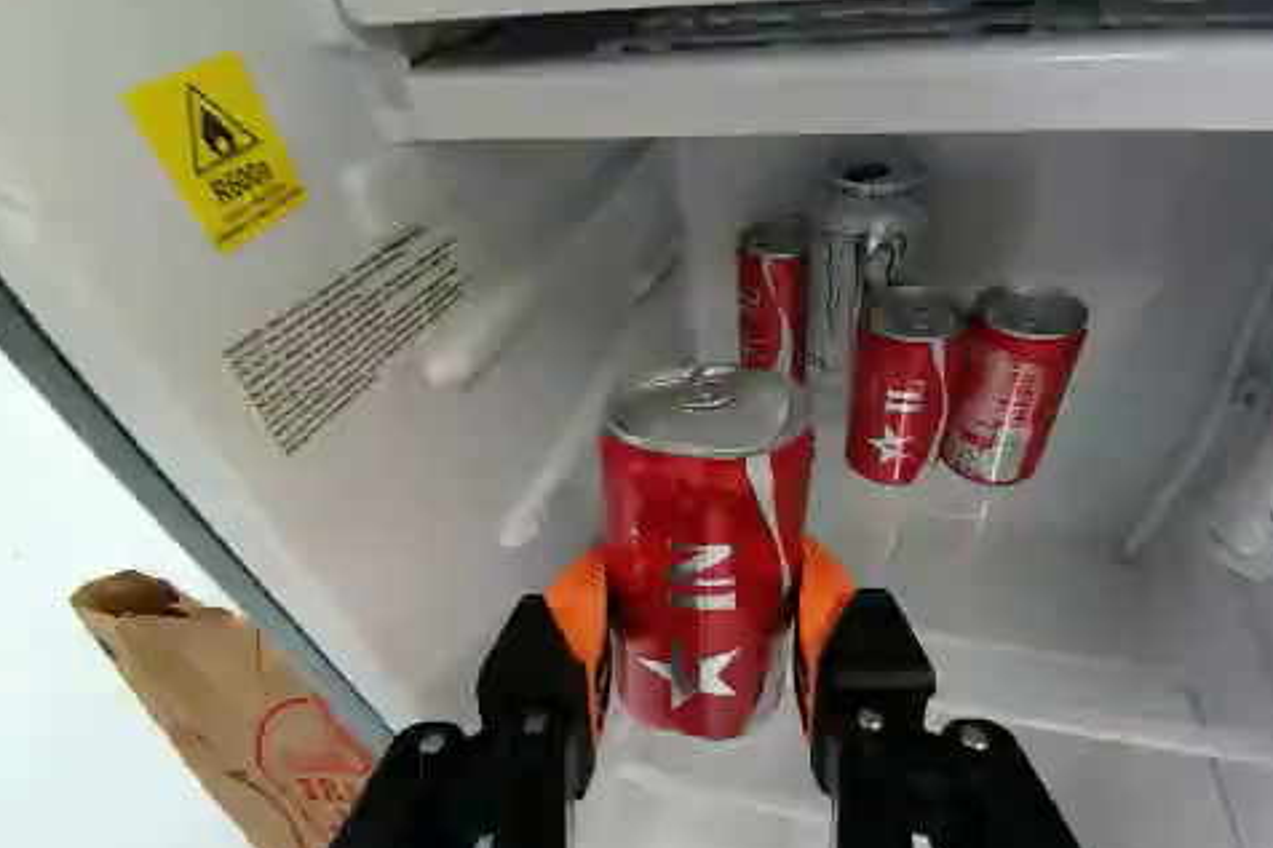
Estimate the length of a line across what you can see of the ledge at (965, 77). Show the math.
Physical span ≈ 1.7 cm
Edge pixels: (965, 44), (965, 132)
Apparent span = 132 − 44 = 88 px
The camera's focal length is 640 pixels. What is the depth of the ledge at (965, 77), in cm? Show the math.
Distance from the camera = focal length × physical span / apparent span = 640 × 1.7 / 88 = 12.4 cm
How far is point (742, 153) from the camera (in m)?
0.415
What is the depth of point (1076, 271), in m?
0.417
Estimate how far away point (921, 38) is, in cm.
13.3
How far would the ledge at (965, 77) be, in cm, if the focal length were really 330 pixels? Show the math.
Distance from the camera = focal length × physical span / apparent span = 330 × 1.7 / 88 = 6.4 cm
